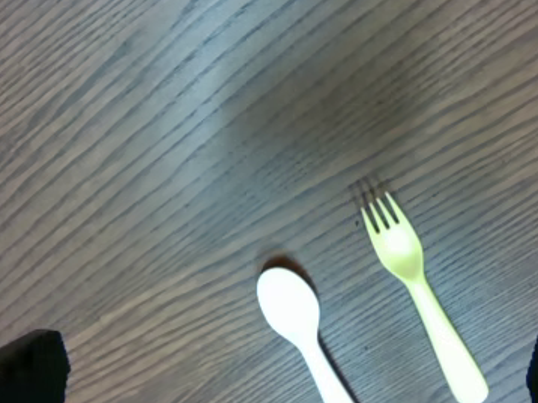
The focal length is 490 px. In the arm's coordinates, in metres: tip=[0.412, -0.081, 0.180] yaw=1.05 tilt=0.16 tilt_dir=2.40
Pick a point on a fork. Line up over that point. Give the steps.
Fork: at (395, 242)
Spot straight below the gripper: (280, 153)
Gap right in the image: about 0.066 m
Gap up in the image: about -0.051 m
Image right, in the arm's axes = (cos(yaw), sin(yaw)) = (cos(1.05), sin(1.05)) = (0.498, 0.867)
Image up, in the arm's axes = (-sin(yaw), cos(yaw)) = (-0.867, 0.498)
Move = gap right * image right + gap up * image up = 0.066 * (0.498, 0.867) + (-0.051) * (-0.867, 0.498) = (0.077, 0.032) m
Goal = tip + move = (0.412, -0.081) + (0.077, 0.032) = (0.489, -0.049) m
Distance to move = sqrt(0.077^2 + 0.032^2) = 0.083 m
Lined up before the move (within 0.02 m)? 0.083 >= 0.02, so no
